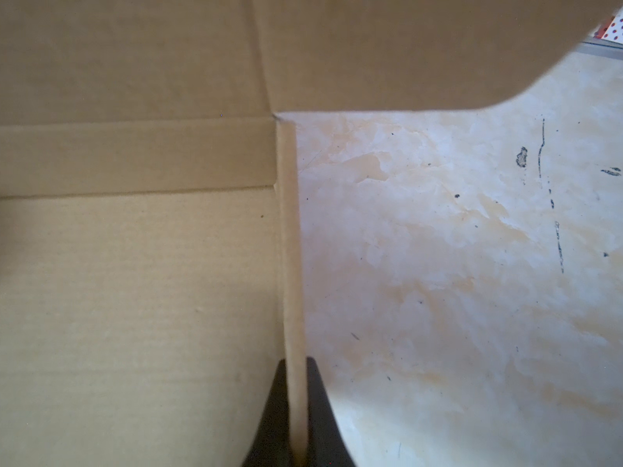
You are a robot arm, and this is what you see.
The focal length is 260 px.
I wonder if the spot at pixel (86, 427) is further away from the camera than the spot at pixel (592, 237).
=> No
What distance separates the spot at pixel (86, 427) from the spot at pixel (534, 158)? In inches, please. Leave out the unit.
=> 14.3
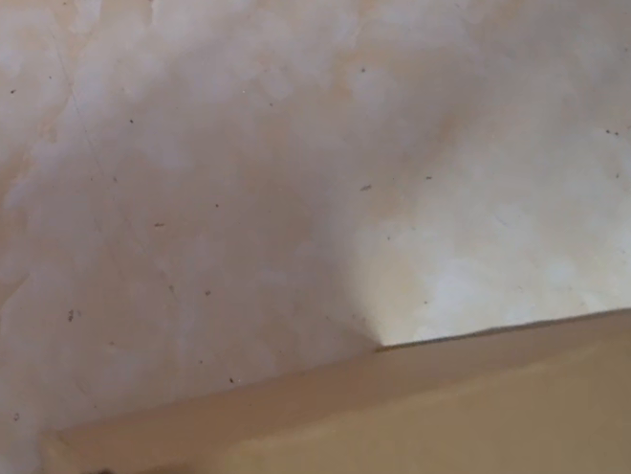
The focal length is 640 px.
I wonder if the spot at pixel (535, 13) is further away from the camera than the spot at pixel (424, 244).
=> Yes
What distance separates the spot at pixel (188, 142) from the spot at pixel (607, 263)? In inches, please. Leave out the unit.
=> 8.6
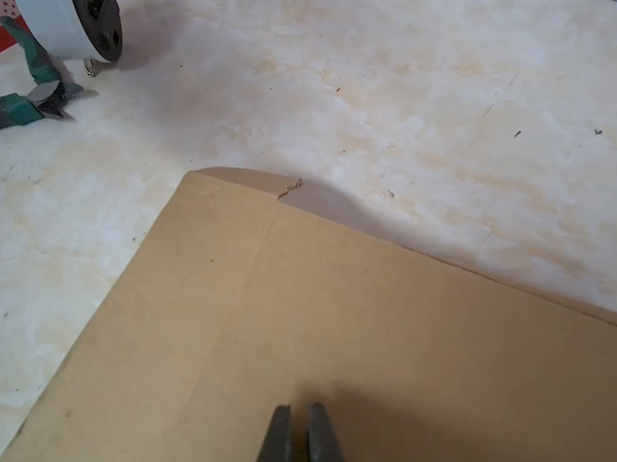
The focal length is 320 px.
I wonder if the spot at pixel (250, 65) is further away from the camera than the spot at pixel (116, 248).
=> Yes
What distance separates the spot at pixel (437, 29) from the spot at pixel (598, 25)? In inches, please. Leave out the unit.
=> 4.7
